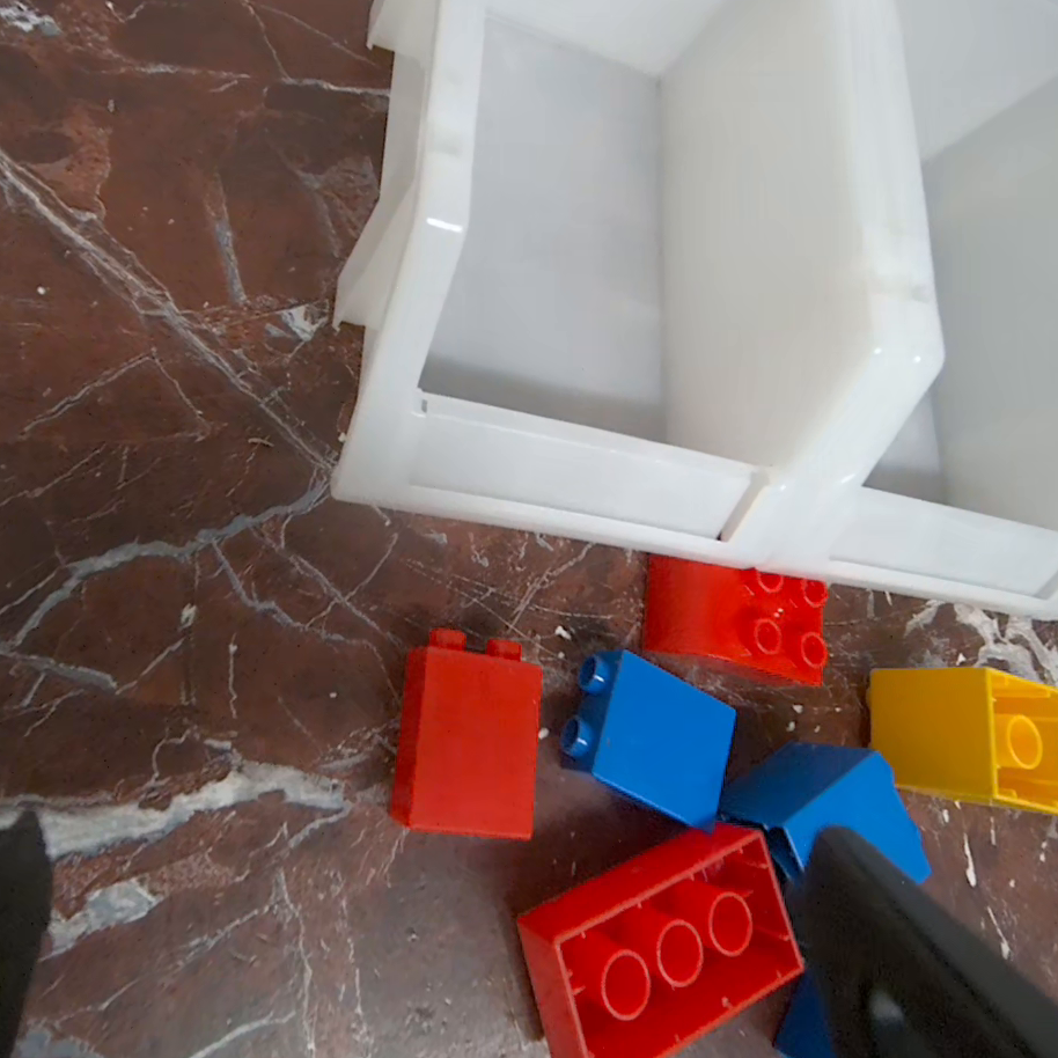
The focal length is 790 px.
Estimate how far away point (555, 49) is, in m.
0.27
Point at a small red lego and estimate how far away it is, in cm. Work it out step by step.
Location: (737, 617)
Opposite edges: (646, 601), (822, 635)
Size in the image = sqrt((822 - 646)^2 + (635 - 601)^2) = 179 px
Real size ≈ 5.0 cm
Depth = focal length * real size / size in the image = 790 * 5.0 / 179 = 22.1 cm
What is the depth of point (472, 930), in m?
0.19
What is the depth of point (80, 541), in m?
0.18
